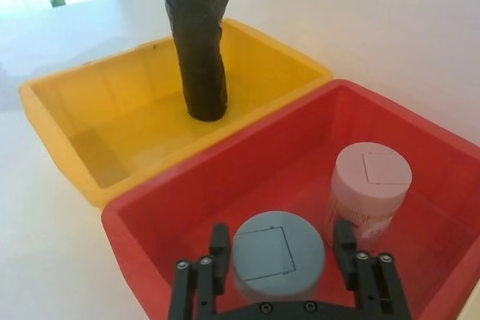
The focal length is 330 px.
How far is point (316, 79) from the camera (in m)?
0.314
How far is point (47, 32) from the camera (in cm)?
51.8
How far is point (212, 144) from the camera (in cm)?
24.9
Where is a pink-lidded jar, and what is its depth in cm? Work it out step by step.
Pixel: (370, 185)
Edge pixels: (331, 190), (402, 202)
Size in the image = √((402 − 331)² + (202 − 190)²) = 72 px
Physical size ≈ 4.6 cm
Depth = focal length × physical size / size in the image = 330 × 4.6 / 72 = 21.1 cm
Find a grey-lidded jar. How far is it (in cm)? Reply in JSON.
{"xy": [276, 254], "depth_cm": 17.0}
